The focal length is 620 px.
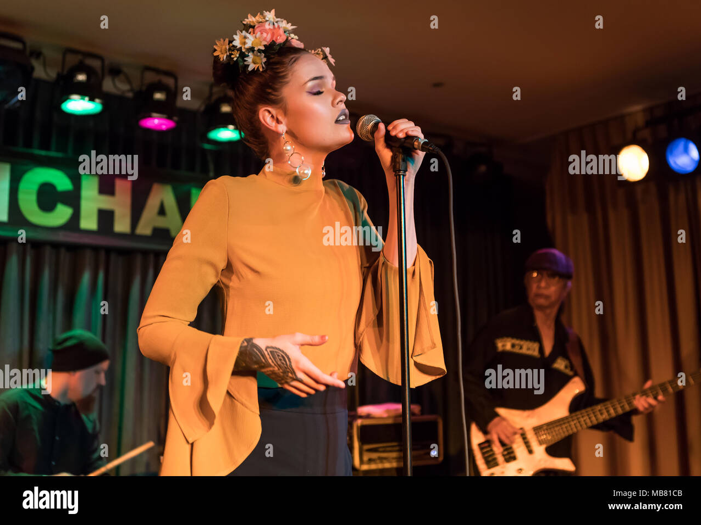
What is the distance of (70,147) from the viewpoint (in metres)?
3.27

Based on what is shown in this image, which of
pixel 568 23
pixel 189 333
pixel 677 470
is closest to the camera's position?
pixel 189 333

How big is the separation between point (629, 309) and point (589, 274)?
0.31 meters

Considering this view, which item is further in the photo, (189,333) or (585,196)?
(585,196)

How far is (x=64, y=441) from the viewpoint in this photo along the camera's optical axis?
9.27 ft

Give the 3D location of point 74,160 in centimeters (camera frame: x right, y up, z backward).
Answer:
(-143, 53, -323)

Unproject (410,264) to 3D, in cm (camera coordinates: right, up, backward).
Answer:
(15, -1, -150)

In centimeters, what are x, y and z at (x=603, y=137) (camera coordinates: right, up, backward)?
(152, 75, -373)

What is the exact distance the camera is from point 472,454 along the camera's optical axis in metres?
3.20

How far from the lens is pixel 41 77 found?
331cm

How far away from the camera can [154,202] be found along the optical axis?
3380 millimetres

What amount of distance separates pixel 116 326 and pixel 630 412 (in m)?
2.69

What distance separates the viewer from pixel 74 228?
3186mm

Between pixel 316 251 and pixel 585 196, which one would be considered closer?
pixel 316 251

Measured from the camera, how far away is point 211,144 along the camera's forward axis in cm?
345

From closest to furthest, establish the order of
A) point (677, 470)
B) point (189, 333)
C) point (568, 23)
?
point (189, 333), point (568, 23), point (677, 470)

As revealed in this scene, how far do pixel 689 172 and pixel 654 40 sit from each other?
793 mm

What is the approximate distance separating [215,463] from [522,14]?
232 centimetres

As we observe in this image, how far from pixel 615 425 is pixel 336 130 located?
2.41 metres

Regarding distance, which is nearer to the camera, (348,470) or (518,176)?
(348,470)

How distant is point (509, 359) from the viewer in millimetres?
3275

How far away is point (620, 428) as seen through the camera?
10.4ft

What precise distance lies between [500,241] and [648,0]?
1.65 meters
